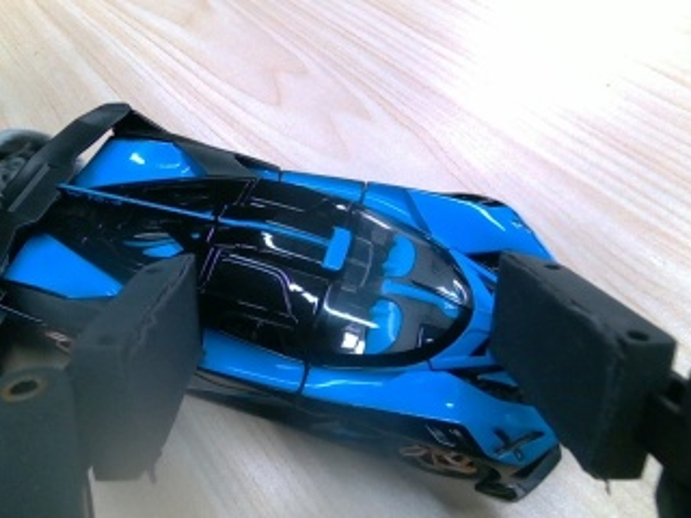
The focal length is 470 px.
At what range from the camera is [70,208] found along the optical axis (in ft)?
0.382

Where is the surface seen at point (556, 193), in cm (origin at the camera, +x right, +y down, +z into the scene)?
(6.9, -2.2, 16.2)

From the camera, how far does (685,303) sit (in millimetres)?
139

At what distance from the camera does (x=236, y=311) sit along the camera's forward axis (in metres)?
0.101

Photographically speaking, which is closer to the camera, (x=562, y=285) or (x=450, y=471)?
(x=562, y=285)

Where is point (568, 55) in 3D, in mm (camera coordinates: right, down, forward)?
(95, -87, 209)

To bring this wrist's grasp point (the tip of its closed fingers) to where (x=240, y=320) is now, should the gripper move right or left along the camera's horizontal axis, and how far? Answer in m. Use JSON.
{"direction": "left", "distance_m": 0.022}

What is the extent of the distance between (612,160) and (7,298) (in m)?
0.189

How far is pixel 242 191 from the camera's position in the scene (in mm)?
116

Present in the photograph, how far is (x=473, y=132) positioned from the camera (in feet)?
0.586

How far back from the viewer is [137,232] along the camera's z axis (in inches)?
4.42

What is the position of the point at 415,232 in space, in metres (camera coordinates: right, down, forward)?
(0.017, -0.007, 0.120)

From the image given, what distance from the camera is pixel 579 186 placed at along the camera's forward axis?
0.164 m

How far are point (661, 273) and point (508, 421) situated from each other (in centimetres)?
8.2

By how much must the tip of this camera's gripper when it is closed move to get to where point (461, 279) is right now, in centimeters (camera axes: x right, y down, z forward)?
(2.8, -0.2, 0.1)

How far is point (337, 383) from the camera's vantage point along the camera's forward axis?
9.8cm

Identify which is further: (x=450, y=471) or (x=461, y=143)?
(x=461, y=143)

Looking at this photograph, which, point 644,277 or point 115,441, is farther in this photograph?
point 644,277

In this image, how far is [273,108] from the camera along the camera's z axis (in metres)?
0.185

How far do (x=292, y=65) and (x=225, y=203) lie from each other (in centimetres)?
11.5

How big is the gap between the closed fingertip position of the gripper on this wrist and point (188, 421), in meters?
0.052

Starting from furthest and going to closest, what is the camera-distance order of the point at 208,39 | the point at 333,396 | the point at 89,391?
the point at 208,39 → the point at 333,396 → the point at 89,391

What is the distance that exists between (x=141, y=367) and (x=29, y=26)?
0.811 ft

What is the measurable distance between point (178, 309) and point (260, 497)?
56 millimetres

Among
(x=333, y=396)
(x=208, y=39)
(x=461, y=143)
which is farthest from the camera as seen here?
(x=208, y=39)

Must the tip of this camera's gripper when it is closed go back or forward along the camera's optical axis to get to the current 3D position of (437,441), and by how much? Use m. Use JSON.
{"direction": "back", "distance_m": 0.020}

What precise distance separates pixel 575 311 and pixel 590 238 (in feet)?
0.298
